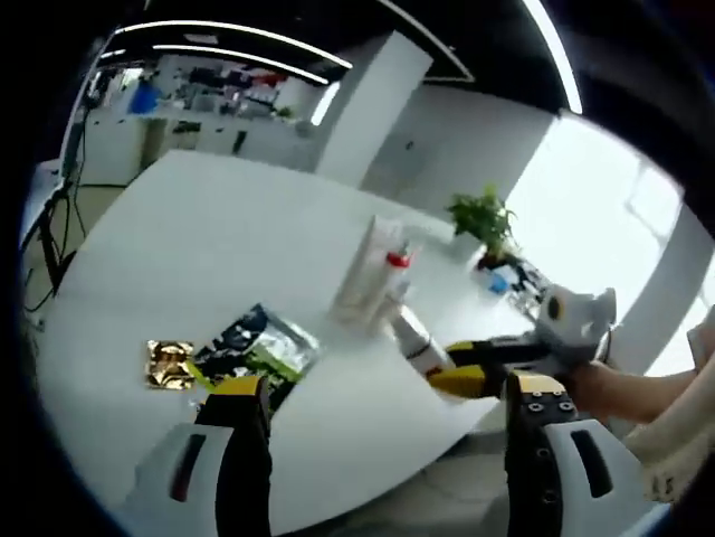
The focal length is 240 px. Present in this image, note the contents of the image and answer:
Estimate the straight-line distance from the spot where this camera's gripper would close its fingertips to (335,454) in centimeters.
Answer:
16.5

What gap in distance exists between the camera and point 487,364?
0.626 ft

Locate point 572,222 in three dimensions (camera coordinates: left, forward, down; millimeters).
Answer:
(-1818, 1673, -507)

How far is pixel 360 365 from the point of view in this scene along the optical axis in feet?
1.056

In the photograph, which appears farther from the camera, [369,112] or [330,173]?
[330,173]

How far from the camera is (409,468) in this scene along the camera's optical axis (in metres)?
0.213

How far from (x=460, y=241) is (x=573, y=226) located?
1622 millimetres

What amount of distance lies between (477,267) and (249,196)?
100.8 cm

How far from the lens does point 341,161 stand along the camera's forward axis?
263.2 centimetres

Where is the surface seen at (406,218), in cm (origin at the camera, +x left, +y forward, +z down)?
(-12.5, 117.8, -28.7)

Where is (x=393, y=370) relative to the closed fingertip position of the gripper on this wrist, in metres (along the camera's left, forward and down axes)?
(-0.021, 0.218, 0.095)

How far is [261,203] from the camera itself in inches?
22.63

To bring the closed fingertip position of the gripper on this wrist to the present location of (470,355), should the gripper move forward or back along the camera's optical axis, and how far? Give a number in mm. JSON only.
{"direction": "forward", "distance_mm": 98}

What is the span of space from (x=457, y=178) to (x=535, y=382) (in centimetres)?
289.7

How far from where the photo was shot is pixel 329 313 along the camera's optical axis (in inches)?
14.89

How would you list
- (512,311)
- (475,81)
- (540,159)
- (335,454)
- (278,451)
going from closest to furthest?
(278,451), (335,454), (512,311), (540,159), (475,81)

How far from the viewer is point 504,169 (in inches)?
85.32

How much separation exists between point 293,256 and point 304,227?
14.9cm

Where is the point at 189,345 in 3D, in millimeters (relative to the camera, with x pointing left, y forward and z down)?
(227, 202, 82)

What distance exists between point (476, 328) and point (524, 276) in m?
0.880

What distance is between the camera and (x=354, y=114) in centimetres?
225.1

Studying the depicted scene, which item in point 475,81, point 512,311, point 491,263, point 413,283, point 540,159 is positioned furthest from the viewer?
point 475,81

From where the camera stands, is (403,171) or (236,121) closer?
(236,121)

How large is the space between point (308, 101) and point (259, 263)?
568.9cm

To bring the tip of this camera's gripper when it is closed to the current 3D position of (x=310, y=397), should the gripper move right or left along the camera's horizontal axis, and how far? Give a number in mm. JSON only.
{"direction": "left", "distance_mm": 81}

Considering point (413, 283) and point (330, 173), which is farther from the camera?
point (330, 173)

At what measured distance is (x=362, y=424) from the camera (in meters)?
0.245
